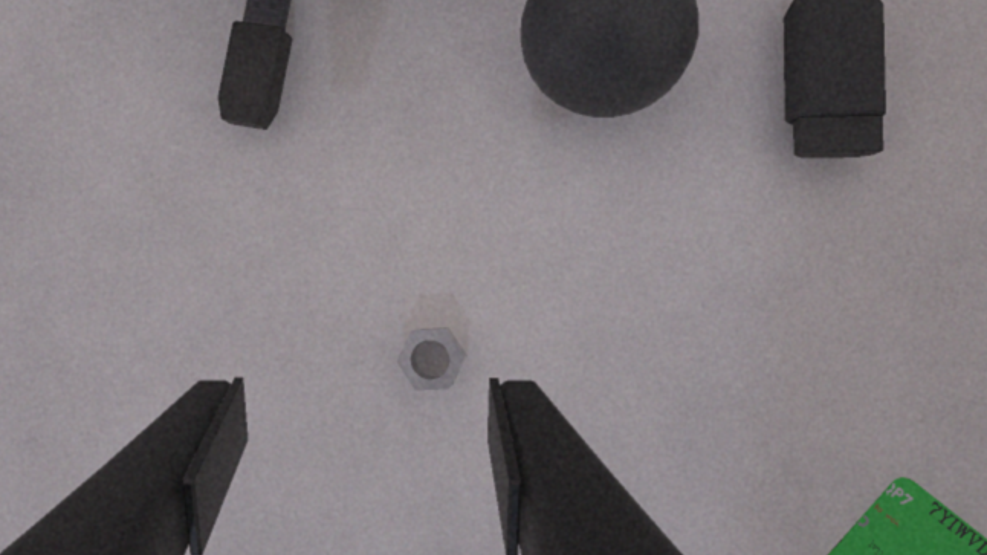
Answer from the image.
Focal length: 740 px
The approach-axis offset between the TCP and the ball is five centimetres.
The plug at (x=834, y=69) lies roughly fourteen centimetres from the fingertips.
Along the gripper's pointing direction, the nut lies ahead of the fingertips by six centimetres.
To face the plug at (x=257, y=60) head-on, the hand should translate four centimetres to the left and six centimetres up.
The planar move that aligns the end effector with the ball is five centimetres to the right and seven centimetres up.
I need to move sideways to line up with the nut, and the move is one centimetre to the right.
